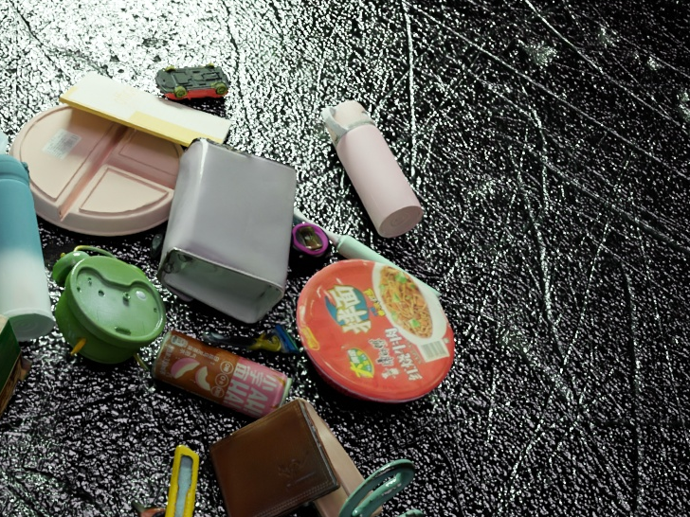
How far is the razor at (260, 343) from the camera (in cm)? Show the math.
Edge pixels: (200, 338), (299, 347)
Real span across the line of sight ≈ 11.2 cm
Span in pixels = √((299 − 200)² + (347 − 338)²) = 99 px
Focal length ≈ 870 px
Depth = focal length × real span / span in pixels = 870 × 11.2 / 99 = 98.4 cm
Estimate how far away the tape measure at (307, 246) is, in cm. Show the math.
Edge pixels: (307, 221), (307, 273)
Real span across the line of sight ≈ 6.5 cm
Span in pixels = 273 − 221 = 52 px
Depth = focal length × real span / span in pixels = 870 × 6.5 / 52 = 108.8 cm
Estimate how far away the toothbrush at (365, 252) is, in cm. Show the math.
Edge pixels: (293, 219), (439, 292)
Real span across the line of sight ≈ 20.9 cm
Span in pixels = √((439 − 293)² + (292 − 219)²) = 163 px
Depth = focal length × real span / span in pixels = 870 × 20.9 / 163 = 111.6 cm
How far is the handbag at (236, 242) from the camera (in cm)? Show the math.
Edge pixels: (252, 154), (220, 312)
Real span across the line of sight ≈ 19.2 cm
Span in pixels = √((252 − 220)² + (312 − 154)²) = 161 px
Depth = focal length × real span / span in pixels = 870 × 19.2 / 161 = 103.8 cm
